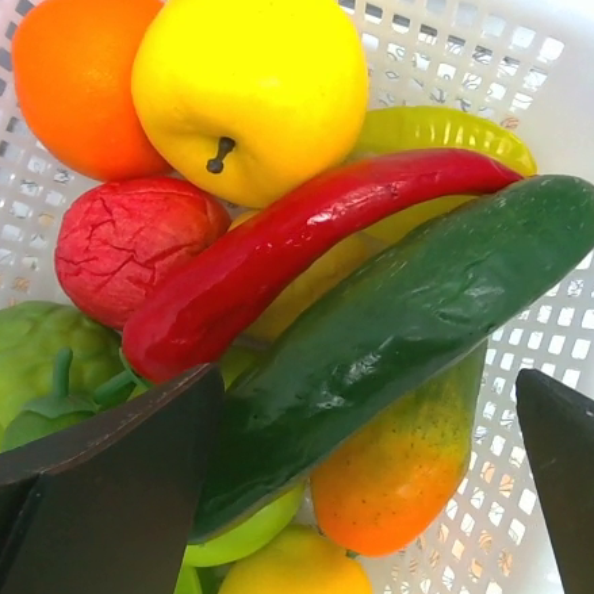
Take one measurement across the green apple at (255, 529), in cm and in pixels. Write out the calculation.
True size ≈ 4.4 cm
Edge pixels: (191, 565), (301, 504)
Apparent size = √((301 - 191)² + (565 - 504)²) = 126 px
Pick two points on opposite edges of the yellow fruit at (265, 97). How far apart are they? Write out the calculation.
True size ≈ 7.7 cm
Edge pixels: (133, 97), (367, 97)
Apparent size = 367 - 133 = 234 px
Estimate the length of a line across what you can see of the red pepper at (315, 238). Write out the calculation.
True size ≈ 13.0 cm
Edge pixels: (124, 353), (465, 149)
Apparent size = √((465 - 124)² + (353 - 149)²) = 397 px
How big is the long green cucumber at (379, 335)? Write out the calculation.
True size ≈ 13.9 cm
Edge pixels: (210, 464), (583, 182)
Apparent size = √((583 - 210)² + (464 - 182)²) = 468 px
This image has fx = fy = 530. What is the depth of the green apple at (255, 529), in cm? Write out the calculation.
Depth = focal length × true size / apparent size = 530 × 4.4 / 126 = 18.5 cm
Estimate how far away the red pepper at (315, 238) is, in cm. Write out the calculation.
Depth = focal length × true size / apparent size = 530 × 13.0 / 397 = 17.4 cm
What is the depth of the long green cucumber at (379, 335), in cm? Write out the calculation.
Depth = focal length × true size / apparent size = 530 × 13.9 / 468 = 15.7 cm
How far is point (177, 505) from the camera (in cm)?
11.8
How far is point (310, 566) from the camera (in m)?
0.195
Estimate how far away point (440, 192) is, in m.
0.177
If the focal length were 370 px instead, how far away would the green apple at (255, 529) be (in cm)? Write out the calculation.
Depth = focal length × true size / apparent size = 370 × 4.4 / 126 = 12.9 cm
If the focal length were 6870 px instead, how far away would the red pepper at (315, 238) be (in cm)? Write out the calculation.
Depth = focal length × true size / apparent size = 6870 × 13.0 / 397 = 225.0 cm
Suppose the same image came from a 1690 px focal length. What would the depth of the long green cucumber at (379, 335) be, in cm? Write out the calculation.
Depth = focal length × true size / apparent size = 1690 × 13.9 / 468 = 50.2 cm
